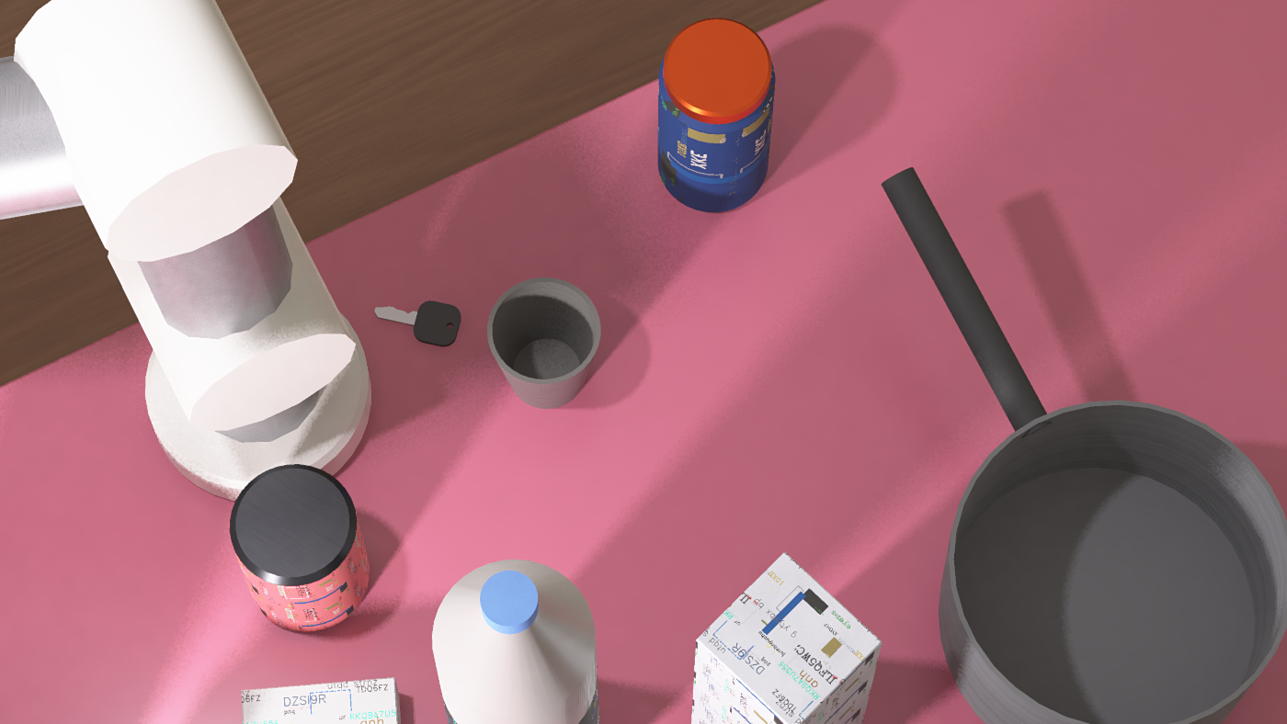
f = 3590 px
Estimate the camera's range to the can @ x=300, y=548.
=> Its depth is about 2.08 m.
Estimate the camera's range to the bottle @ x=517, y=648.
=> Its depth is about 1.88 m.
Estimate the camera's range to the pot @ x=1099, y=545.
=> Its depth is about 2.19 m.
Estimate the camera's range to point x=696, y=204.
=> Its depth is about 2.25 m.
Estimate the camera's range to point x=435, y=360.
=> Its depth is about 2.23 m.
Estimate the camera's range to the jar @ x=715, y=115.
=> Its depth is about 2.12 m.
